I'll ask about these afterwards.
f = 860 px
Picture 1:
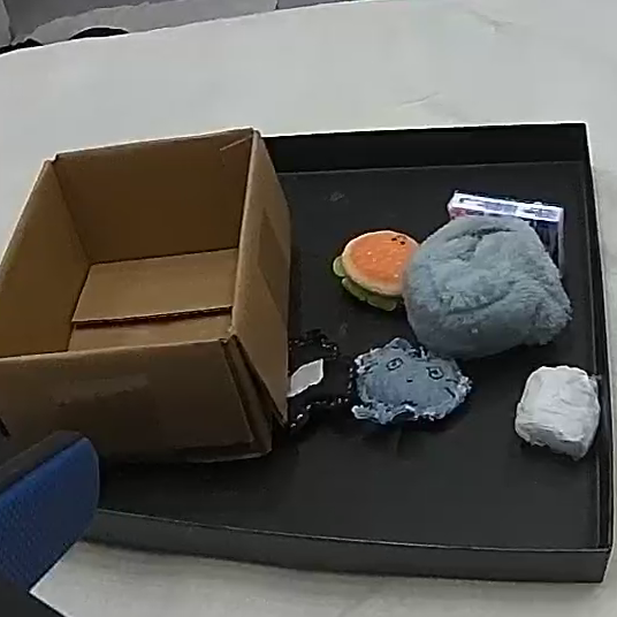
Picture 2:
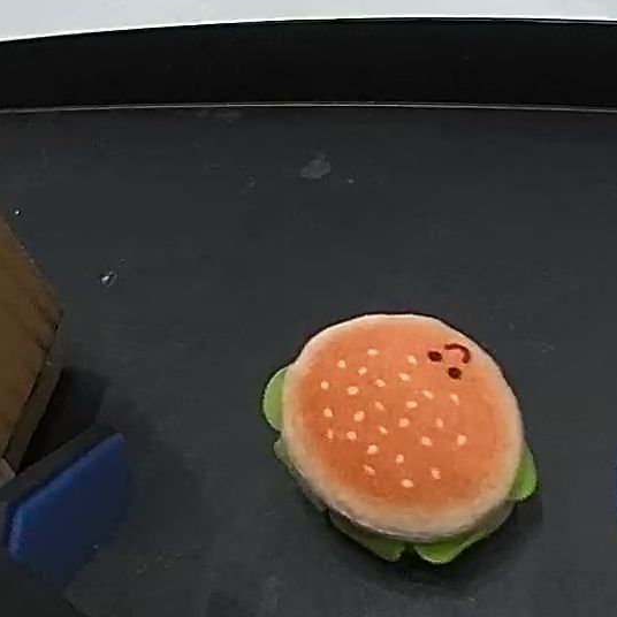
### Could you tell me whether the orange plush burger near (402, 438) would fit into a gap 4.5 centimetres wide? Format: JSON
{"answer": false}

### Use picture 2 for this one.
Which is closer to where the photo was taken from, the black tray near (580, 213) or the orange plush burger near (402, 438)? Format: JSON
{"answer": "orange plush burger"}

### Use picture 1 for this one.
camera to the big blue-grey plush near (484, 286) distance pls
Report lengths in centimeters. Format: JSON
{"answer_cm": 45.6}

